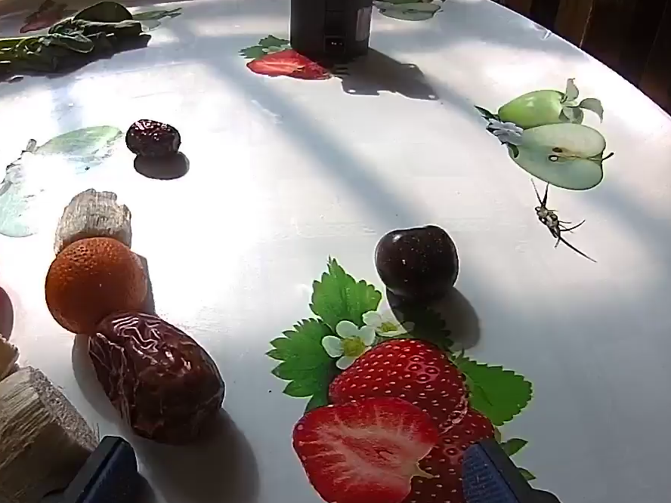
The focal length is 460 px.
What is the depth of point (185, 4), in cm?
39.0
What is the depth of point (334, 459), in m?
0.119
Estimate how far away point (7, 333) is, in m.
0.142
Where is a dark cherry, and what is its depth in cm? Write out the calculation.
Position in the image: (415, 260)
Opposite edges: (377, 270), (457, 259)
Span in pixels = sqrt((457 - 377)**2 + (270 - 259)**2) = 81 px
Physical span ~ 2.6 cm
Depth = focal length * physical span / span in pixels = 460 * 2.6 / 81 = 14.8 cm
